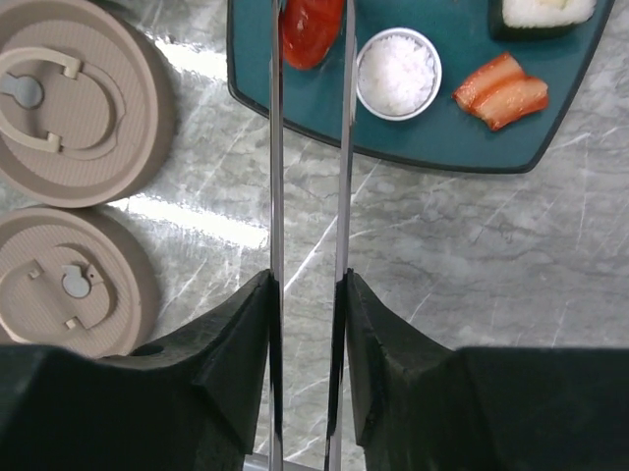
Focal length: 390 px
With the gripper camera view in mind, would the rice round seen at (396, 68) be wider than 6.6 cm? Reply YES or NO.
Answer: NO
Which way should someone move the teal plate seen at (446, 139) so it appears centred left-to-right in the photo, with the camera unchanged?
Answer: left
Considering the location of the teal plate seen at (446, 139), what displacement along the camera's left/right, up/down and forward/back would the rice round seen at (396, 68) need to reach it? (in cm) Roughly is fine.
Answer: right: 3; down: 3; forward: 2
